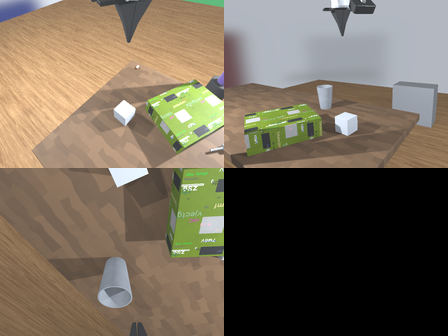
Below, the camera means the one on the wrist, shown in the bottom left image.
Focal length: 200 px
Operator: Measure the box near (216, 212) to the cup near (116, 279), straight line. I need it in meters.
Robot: roughly 0.241 meters
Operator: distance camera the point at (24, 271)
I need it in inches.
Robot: I'd estimate 76.0 inches.
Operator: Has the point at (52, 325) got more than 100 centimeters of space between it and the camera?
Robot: Yes.
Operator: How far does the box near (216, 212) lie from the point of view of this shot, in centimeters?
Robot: Its depth is about 35.4 centimeters.
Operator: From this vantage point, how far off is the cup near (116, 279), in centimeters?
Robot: Approximately 44.5 centimeters.
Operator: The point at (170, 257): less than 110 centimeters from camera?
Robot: Yes.
